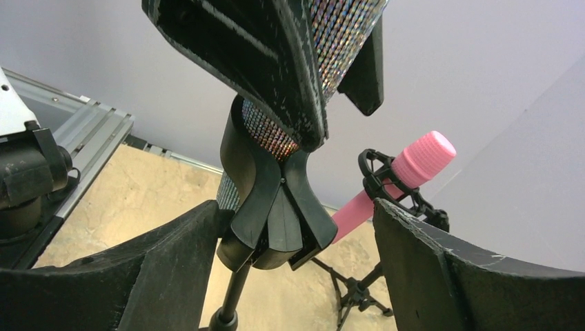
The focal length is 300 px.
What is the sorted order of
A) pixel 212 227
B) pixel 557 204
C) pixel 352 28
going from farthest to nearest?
pixel 557 204 → pixel 212 227 → pixel 352 28

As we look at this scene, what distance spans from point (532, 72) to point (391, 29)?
1.027 feet

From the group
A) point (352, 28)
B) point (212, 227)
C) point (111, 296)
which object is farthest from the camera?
point (212, 227)

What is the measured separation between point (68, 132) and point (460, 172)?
33.05 inches

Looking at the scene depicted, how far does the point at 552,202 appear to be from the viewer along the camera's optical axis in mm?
541

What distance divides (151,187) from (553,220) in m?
0.71

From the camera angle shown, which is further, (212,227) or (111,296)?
(212,227)

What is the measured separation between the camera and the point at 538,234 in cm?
54.5

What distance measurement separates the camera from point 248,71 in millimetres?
120

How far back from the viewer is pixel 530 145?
609 millimetres

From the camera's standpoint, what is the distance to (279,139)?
0.480 ft

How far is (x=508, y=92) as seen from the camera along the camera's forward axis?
0.62 meters

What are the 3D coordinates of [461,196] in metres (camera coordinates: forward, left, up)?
(0.723, -0.396, -0.064)

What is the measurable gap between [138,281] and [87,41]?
2.011 ft

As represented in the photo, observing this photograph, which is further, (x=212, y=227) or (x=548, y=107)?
(x=548, y=107)

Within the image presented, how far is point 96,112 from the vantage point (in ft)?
1.89

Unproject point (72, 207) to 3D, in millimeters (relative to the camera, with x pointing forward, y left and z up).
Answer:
(419, 320, -53)

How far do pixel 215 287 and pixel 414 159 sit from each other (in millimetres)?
326

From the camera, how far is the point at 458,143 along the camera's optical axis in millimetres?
691

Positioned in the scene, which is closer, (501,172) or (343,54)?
(343,54)

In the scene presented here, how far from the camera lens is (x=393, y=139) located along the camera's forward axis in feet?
2.22

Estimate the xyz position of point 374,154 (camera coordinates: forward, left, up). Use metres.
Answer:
(0.372, -0.095, 0.019)

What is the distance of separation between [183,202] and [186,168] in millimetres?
92
